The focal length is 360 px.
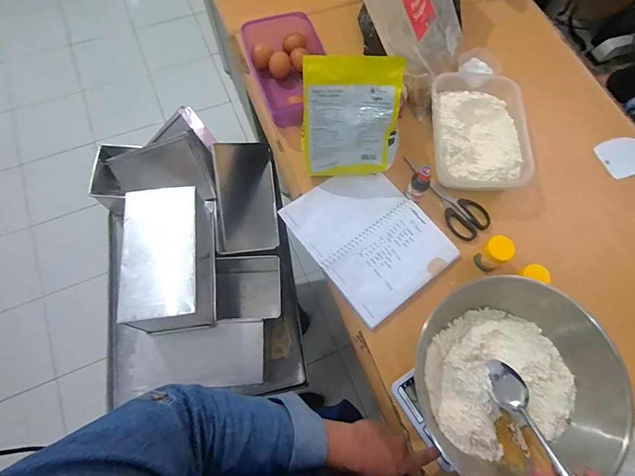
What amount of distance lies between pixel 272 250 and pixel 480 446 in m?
0.503

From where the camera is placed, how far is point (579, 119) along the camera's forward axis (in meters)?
0.716

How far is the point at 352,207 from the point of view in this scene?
0.672m

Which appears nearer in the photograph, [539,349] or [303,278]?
[539,349]

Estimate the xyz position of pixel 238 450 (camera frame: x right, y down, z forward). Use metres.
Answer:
(-0.077, 0.212, 0.364)

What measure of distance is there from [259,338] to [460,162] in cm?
51.2

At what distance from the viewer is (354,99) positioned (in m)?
0.573

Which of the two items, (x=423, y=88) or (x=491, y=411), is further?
(x=423, y=88)

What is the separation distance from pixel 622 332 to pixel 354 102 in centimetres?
58.7

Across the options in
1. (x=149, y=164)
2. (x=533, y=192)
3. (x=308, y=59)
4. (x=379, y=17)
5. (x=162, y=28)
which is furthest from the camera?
(x=162, y=28)

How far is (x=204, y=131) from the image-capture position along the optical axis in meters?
0.787

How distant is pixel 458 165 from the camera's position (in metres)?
0.662

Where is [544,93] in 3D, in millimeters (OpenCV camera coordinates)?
(484, -307, 742)

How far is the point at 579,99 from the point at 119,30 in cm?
202.6

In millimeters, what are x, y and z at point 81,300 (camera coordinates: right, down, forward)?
(-885, 235, 1411)

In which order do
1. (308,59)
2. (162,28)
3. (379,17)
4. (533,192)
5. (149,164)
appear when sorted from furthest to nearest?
(162,28)
(149,164)
(533,192)
(379,17)
(308,59)

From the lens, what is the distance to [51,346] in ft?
4.367

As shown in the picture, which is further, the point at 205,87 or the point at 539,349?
the point at 205,87

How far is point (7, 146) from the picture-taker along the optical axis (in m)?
1.581

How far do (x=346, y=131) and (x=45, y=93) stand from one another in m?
1.717

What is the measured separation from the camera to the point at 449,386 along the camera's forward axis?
1.593ft

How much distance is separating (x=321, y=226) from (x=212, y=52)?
1.605 metres

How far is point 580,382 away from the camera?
48.1 cm
